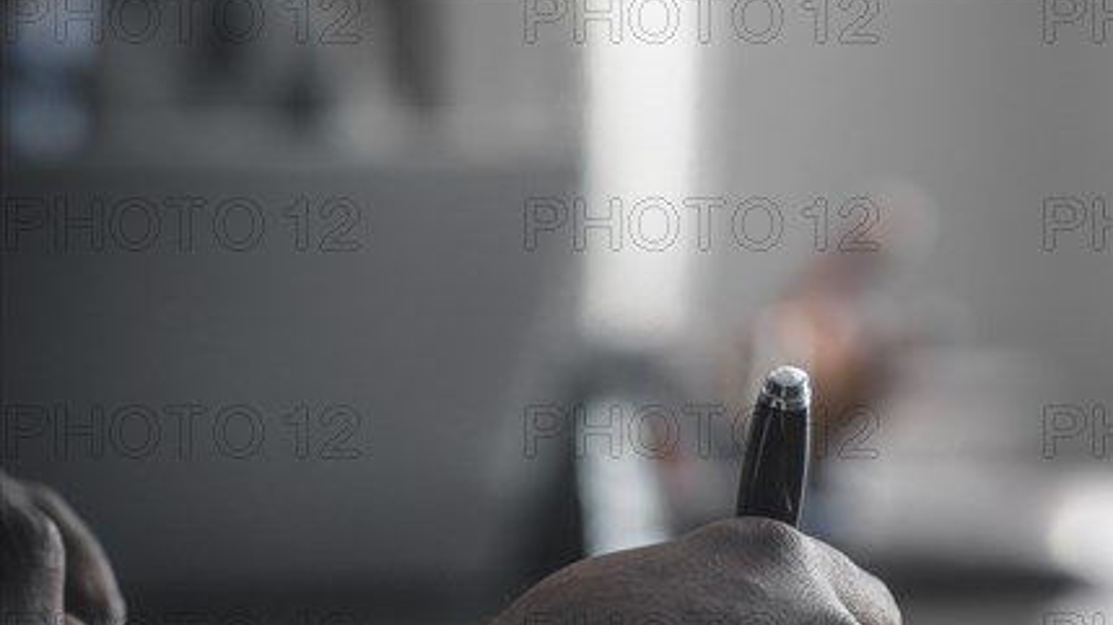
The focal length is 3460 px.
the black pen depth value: 33in.
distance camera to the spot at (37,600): 32in.
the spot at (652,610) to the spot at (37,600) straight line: 6in.
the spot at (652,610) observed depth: 32in.
